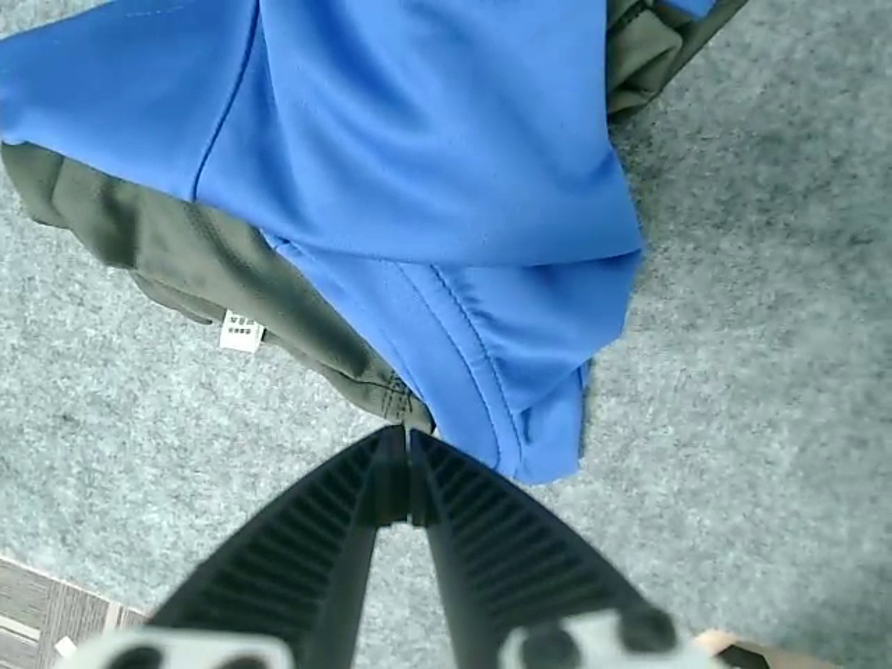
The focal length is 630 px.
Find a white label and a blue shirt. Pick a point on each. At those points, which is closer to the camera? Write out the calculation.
White label: at (244, 333), depth ≈ 22.6 cm
Blue shirt: at (420, 155), depth ≈ 15.1 cm
Compare the depths: 15.1 < 22.6
Closer to the camera: blue shirt
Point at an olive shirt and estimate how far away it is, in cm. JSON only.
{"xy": [169, 266], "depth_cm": 21.7}
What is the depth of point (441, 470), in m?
0.116
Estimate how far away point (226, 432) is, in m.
0.258
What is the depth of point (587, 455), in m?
0.238
